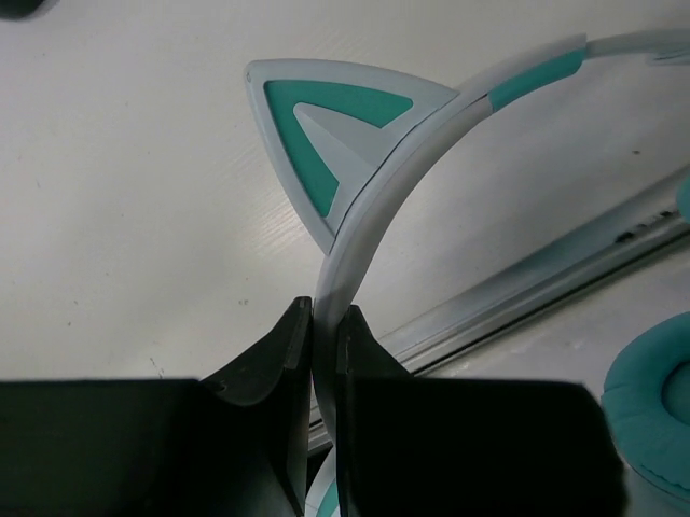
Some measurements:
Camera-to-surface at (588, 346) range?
I'd estimate 28.4 cm.
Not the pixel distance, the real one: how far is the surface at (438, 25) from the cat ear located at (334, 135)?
They're about 20.0 cm apart.
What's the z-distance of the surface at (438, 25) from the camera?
About 26.1 cm.
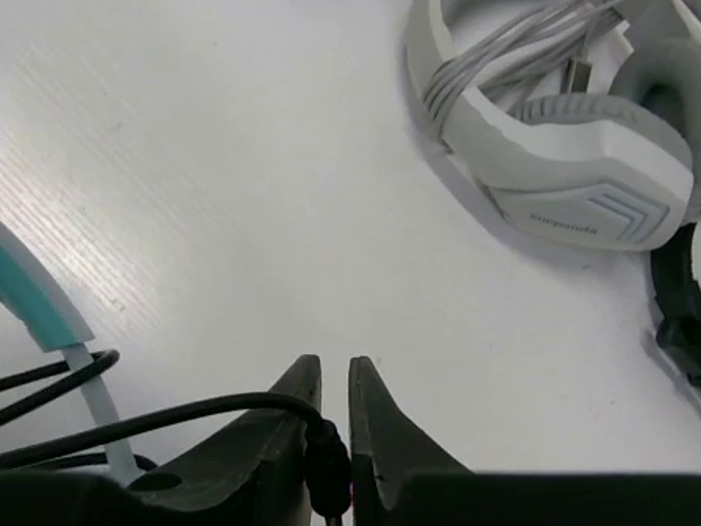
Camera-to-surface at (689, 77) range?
I'd estimate 35.0 cm.
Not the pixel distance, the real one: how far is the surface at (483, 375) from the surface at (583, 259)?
They're about 11.0 cm apart.
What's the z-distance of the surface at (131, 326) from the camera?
About 30.1 cm.
